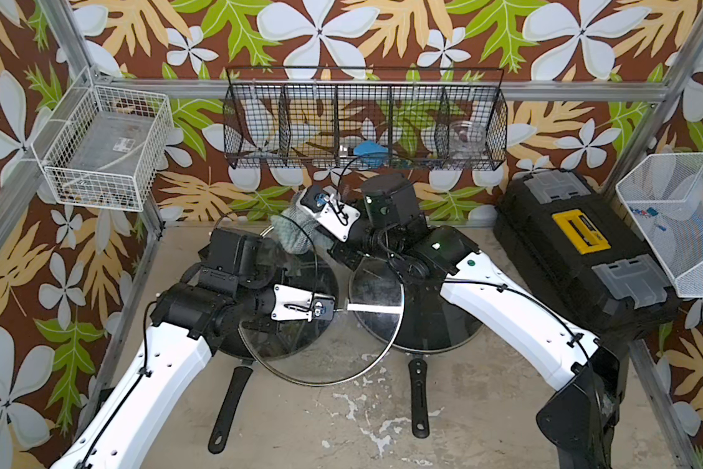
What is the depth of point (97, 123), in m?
0.921
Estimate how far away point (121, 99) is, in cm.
93.7
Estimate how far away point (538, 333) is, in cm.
51.2
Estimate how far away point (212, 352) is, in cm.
52.6
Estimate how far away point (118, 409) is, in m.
0.439
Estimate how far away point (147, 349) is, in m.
0.480
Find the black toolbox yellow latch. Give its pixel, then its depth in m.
(576, 245), 0.950 m
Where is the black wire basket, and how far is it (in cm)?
(322, 116), 101.2 cm
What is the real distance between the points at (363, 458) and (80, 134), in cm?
81.8
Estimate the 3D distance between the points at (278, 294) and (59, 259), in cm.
48.5
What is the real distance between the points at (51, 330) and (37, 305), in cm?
5.7
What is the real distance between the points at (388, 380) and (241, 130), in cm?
62.5
